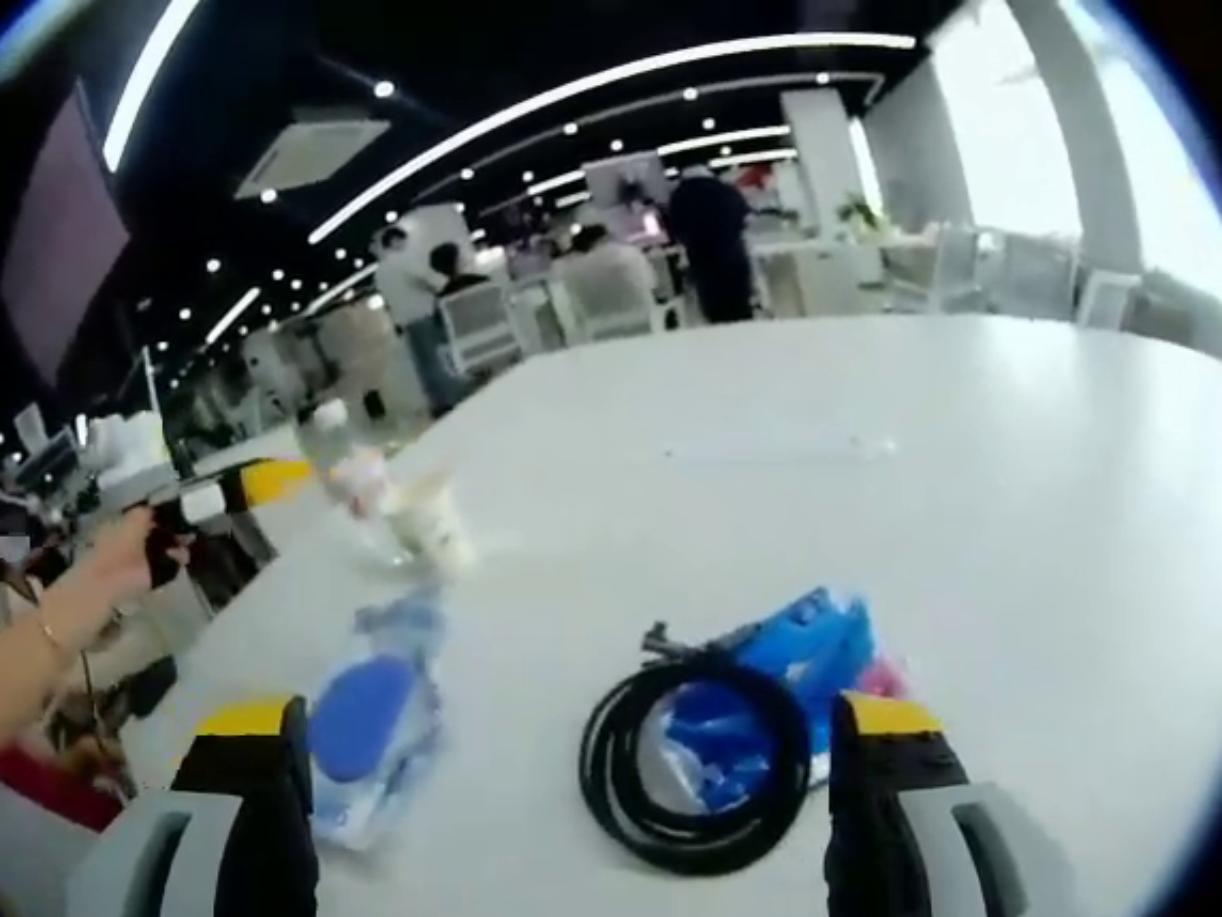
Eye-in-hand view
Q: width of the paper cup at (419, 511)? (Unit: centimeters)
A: 5.6
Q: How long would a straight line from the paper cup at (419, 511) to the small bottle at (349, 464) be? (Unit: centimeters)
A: 9.6
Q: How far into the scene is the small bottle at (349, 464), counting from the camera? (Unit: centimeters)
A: 38.9
